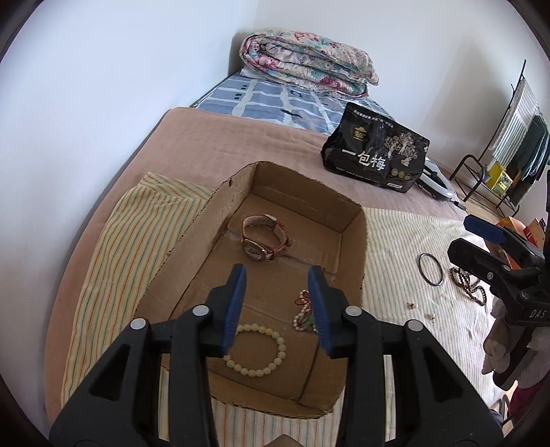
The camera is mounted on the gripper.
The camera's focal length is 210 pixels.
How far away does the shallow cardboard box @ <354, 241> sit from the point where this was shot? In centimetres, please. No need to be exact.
~25 centimetres.
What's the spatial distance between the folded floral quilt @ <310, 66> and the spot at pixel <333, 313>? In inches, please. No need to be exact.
~45 inches.
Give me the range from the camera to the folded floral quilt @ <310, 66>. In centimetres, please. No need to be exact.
~87 centimetres.
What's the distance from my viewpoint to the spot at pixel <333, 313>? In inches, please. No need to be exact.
~3 inches.
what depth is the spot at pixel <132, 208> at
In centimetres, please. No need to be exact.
~25 centimetres.
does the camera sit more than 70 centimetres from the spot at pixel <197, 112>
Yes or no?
No.
